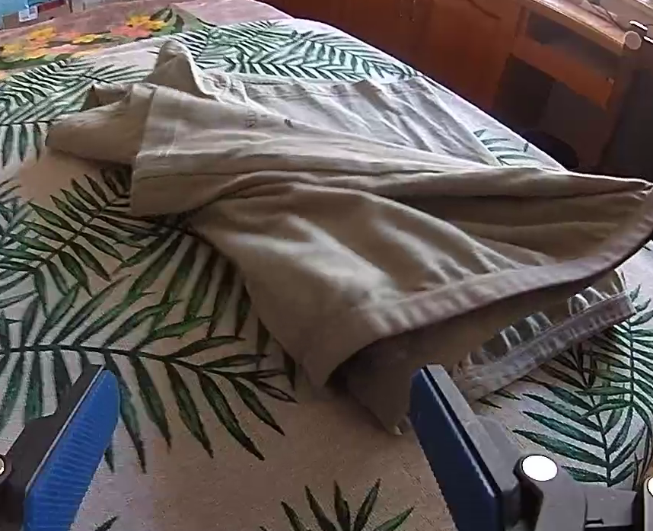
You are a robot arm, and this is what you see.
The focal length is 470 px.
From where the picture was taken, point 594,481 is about 15.7 centimetres away.
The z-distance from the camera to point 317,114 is 30.7 centimetres.
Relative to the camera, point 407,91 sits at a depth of 34.8 centimetres.
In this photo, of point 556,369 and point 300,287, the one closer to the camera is point 300,287.
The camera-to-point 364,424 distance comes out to 16.4 centimetres.
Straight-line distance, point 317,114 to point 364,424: 21.5 centimetres.
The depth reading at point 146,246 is 20.6 centimetres.
